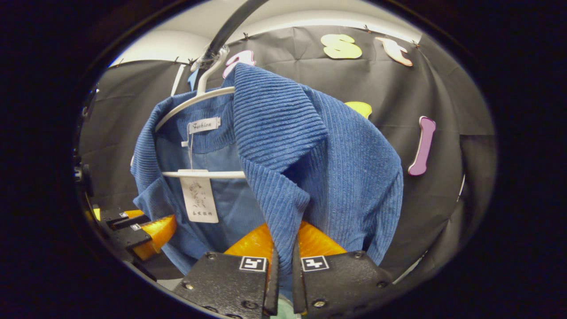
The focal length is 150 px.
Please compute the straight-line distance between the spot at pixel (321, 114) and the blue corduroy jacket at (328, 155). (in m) About 0.035 metres apart.
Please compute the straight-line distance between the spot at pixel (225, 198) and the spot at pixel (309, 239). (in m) About 0.125 metres apart.
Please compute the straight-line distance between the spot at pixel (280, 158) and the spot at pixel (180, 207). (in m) About 0.184 metres apart.
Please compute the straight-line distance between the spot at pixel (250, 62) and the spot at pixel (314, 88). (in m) About 0.411 metres apart.
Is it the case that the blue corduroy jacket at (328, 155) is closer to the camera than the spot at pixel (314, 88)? yep
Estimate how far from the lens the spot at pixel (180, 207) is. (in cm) That's 15.9 centimetres.
